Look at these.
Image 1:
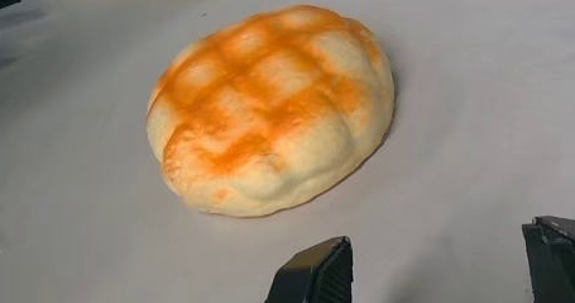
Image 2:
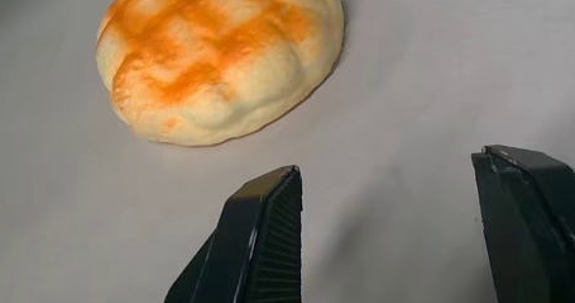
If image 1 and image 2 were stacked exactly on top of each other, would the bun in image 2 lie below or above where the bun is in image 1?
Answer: above
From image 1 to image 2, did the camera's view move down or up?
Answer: down
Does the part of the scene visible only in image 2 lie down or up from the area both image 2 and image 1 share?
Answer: down
